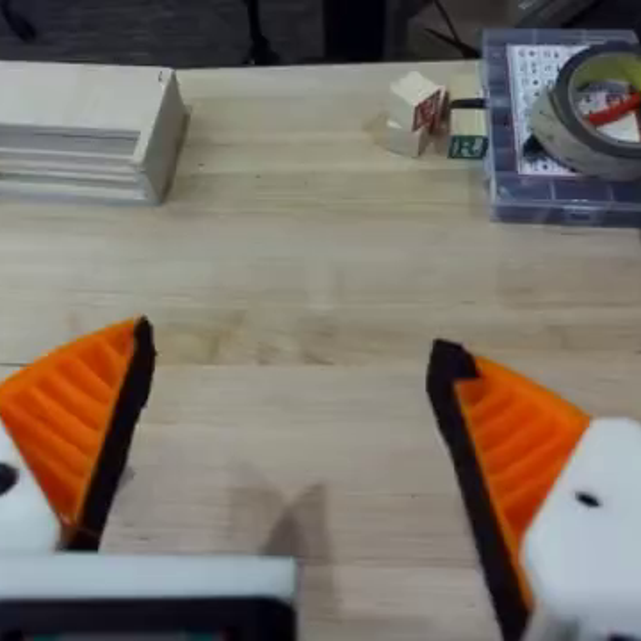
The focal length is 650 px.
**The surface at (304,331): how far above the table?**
0.000 m

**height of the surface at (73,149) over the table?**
0.037 m

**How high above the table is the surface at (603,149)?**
0.066 m

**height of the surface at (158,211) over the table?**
0.000 m

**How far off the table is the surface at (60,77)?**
0.054 m

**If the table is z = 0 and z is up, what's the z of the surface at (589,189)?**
0.036 m

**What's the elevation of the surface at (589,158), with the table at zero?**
0.058 m

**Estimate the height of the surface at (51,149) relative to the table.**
0.036 m

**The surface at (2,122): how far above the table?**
0.054 m

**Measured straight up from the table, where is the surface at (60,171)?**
0.019 m

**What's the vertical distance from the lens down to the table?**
0.434 m

